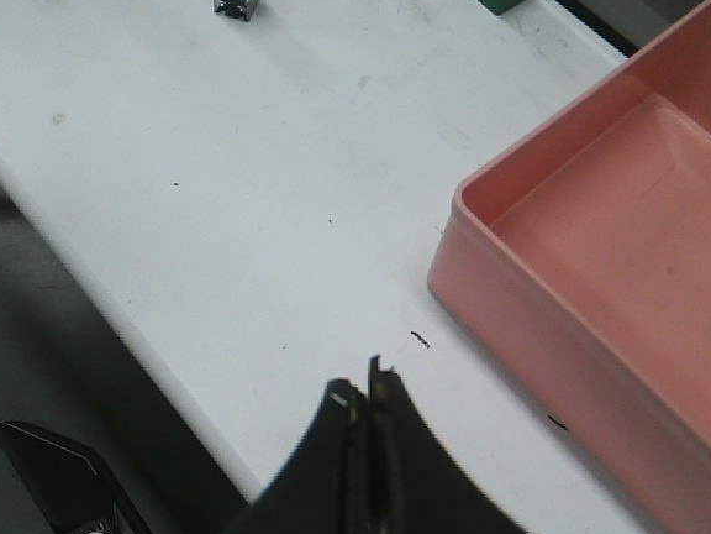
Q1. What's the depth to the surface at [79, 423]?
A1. 1008 millimetres

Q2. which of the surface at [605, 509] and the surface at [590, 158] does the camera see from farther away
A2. the surface at [590, 158]

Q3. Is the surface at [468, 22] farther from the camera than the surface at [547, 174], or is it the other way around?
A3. the surface at [468, 22]

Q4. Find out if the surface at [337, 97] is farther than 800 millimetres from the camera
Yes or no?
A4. no

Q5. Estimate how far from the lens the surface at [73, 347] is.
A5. 1064 millimetres

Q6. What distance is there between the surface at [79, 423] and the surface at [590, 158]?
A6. 897 millimetres

